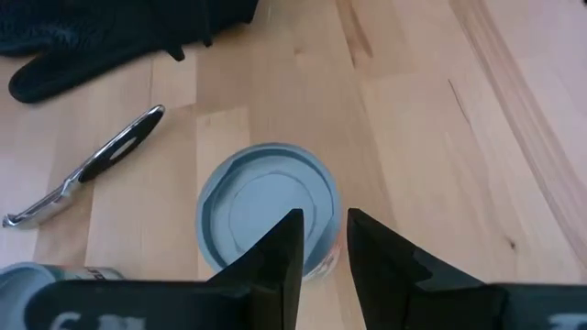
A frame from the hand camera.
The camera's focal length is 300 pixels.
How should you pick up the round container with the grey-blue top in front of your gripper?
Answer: Open your fingers wide enough to fit around its sides, then grip it gently and keep it upright as you lift.
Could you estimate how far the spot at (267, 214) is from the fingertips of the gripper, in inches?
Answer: 1.3 in
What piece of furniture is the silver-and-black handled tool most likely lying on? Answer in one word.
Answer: Table
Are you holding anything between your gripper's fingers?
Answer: No, nothing is held.
